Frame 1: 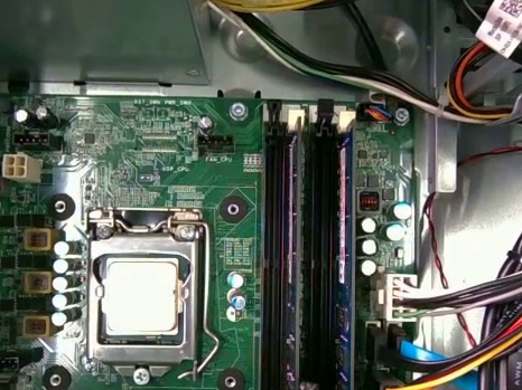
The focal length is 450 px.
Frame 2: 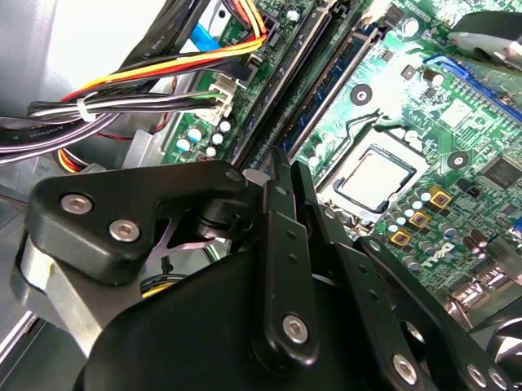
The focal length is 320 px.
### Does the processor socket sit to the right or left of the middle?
right

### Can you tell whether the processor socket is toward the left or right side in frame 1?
left

